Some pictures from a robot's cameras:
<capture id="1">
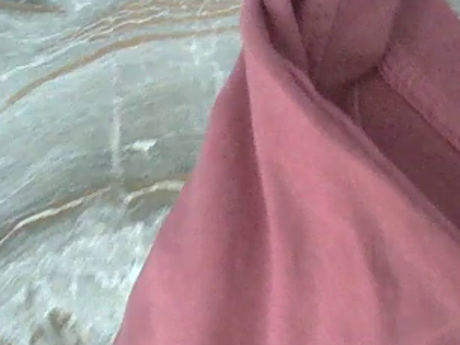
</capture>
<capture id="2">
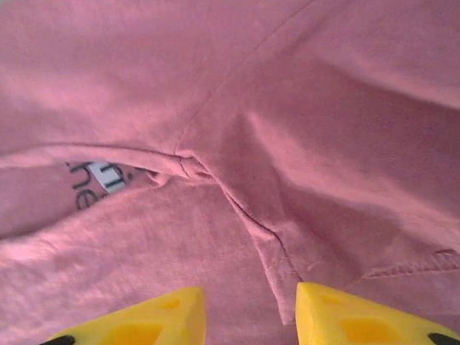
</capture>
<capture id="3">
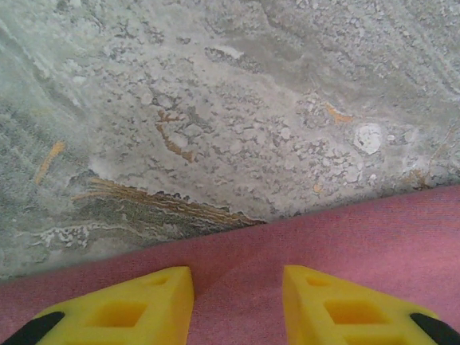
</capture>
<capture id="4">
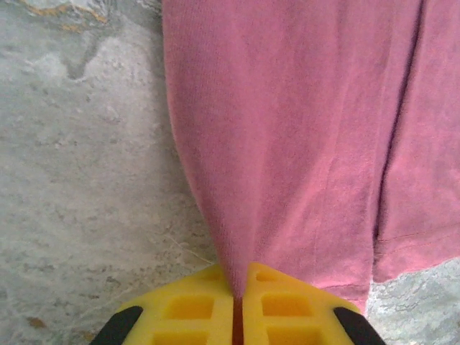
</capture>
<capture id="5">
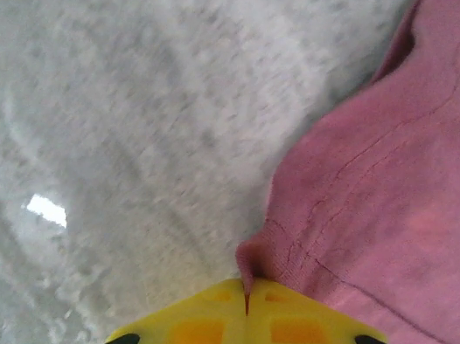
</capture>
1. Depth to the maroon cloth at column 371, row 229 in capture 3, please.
10.1 cm
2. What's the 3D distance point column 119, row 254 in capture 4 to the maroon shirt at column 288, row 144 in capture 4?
6.5 cm
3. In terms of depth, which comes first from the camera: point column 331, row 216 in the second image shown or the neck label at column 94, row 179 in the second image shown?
Point column 331, row 216 in the second image shown
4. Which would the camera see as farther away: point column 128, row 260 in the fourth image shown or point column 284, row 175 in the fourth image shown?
Point column 284, row 175 in the fourth image shown
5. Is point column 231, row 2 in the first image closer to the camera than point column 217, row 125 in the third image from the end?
No
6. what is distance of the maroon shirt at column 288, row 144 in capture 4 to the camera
10.1 cm
